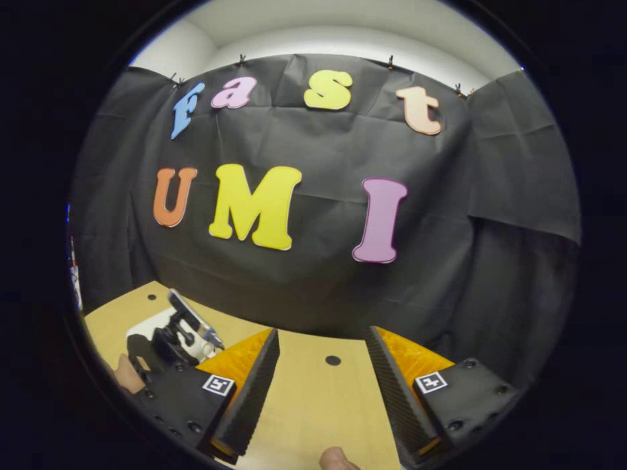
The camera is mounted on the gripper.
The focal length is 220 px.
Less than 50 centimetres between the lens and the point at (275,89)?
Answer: no
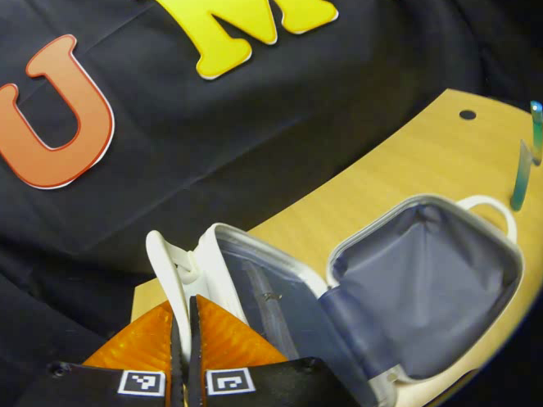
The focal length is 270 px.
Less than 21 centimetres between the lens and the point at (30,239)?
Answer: no
